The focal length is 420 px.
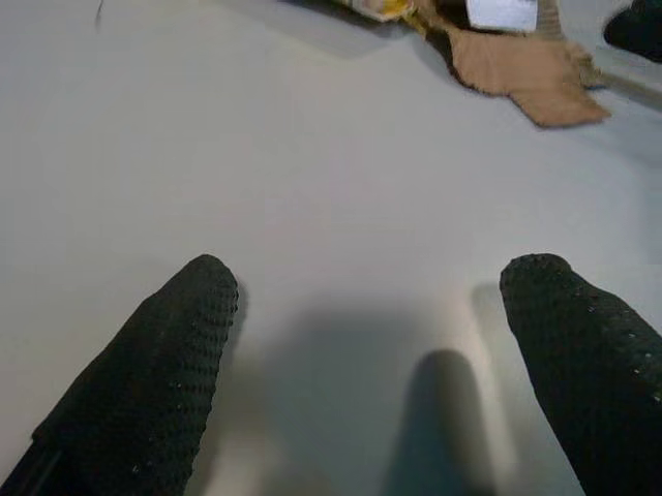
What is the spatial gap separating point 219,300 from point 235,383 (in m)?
0.023

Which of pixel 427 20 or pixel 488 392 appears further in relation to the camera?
pixel 427 20

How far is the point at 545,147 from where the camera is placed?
17.4cm

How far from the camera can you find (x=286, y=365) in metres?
0.101

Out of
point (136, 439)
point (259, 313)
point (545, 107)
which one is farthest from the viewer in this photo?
point (545, 107)

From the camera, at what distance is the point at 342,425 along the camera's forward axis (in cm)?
9.3

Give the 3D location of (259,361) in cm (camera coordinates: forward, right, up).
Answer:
(10.1, -1.8, -2.8)

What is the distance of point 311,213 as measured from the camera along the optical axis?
13.2 cm

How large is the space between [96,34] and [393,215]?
16.2cm

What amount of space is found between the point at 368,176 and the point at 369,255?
36mm

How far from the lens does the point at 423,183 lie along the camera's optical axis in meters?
0.148

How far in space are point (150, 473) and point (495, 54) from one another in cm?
24.9

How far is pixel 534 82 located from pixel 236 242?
0.182 meters

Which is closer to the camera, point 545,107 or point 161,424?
point 161,424

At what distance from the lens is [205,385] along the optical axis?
7.9cm

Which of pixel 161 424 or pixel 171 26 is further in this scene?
pixel 171 26

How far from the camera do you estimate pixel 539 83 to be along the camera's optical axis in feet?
0.700

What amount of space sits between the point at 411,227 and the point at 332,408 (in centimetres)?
6.3

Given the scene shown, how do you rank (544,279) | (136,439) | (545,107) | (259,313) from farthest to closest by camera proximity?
(545,107) > (259,313) > (544,279) > (136,439)

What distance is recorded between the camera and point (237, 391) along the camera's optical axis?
0.313 feet

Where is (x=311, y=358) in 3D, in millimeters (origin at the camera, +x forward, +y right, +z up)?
(102, -6, -27)

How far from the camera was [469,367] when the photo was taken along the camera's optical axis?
10.6 centimetres

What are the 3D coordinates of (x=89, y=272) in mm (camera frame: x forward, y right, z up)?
(108, -64, -7)
